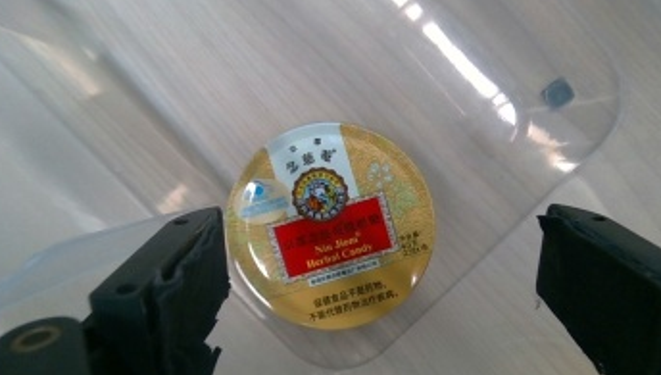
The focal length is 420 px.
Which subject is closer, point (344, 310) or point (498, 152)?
point (344, 310)

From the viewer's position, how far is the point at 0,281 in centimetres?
16.4

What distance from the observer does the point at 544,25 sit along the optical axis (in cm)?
16.3

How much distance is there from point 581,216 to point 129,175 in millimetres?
151

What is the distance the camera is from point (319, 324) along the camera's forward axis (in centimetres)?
13.7

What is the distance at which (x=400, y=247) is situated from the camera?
135 mm

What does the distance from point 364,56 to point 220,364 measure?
13.4 cm

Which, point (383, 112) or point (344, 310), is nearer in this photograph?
point (344, 310)

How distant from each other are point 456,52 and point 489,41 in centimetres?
1.4

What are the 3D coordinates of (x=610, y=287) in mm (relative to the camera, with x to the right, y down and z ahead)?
(49, 18, 71)

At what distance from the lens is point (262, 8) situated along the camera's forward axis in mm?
160

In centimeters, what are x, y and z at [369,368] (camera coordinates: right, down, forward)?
(1.6, 7.3, 16.5)

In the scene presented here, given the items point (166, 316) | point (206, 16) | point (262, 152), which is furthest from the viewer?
point (206, 16)

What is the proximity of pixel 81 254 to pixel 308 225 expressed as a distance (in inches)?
3.73

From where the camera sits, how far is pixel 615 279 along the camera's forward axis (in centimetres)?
6.9

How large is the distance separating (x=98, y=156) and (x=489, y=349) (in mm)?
172

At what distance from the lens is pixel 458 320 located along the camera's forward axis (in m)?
0.165

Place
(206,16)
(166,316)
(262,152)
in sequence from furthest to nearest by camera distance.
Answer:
(206,16) > (262,152) > (166,316)

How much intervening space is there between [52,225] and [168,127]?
0.059 meters

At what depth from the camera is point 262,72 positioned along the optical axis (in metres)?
0.161

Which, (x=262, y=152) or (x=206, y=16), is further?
(x=206, y=16)

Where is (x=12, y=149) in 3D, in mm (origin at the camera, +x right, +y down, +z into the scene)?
(-120, -14, 162)

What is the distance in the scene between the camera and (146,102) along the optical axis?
16.2 centimetres
